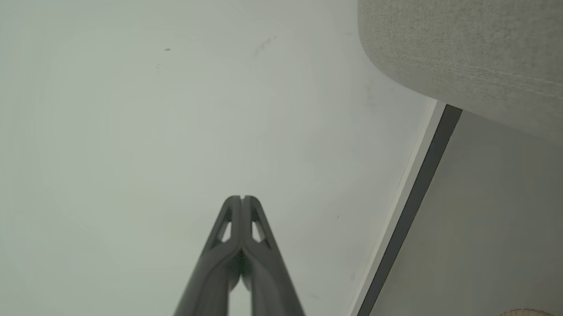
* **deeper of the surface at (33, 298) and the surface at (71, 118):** the surface at (33, 298)
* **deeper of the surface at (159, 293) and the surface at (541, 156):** the surface at (159, 293)
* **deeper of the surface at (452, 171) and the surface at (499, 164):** the surface at (452, 171)
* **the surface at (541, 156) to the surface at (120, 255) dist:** 85 cm
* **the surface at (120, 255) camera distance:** 64 cm
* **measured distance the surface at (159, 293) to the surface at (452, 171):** 77 cm
